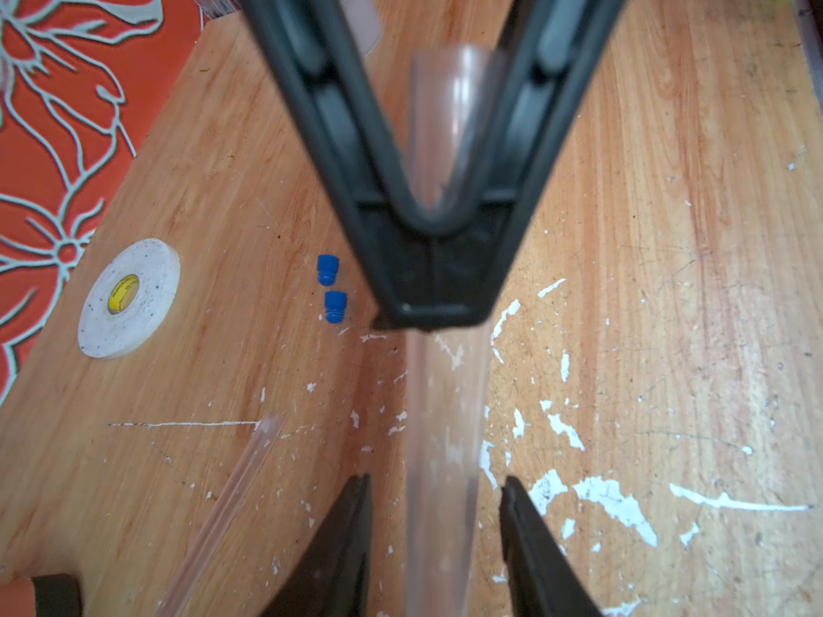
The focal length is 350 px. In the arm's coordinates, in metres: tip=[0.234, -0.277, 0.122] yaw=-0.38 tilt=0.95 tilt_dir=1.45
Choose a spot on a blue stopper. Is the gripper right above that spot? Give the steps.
Blue stopper: pixel (326, 260)
Going straight down, the gripper lands at: (506, 482)
Offset right in the image ~ -0.126 m
Offset up in the image ~ 0.148 m
Image right, in the arm's axes = (cos(yaw), sin(yaw)) = (cos(-0.38), sin(-0.38)) = (0.929, -0.371)
Image up, in the arm's axes = (-sin(yaw), cos(yaw)) = (0.371, 0.929)
Move = offset right * image right + offset up * image up = -0.126 * (0.929, -0.371) + 0.148 * (0.371, 0.929) = (-0.062, 0.184) m
Target = tip + move = (0.234, -0.277) + (-0.062, 0.184) = (0.172, -0.093) m
Distance to move = sqrt((-0.062)**2 + 0.184**2) = 0.194 m
Lined up (within 0.02 m)? 0.194 >= 0.02, so no
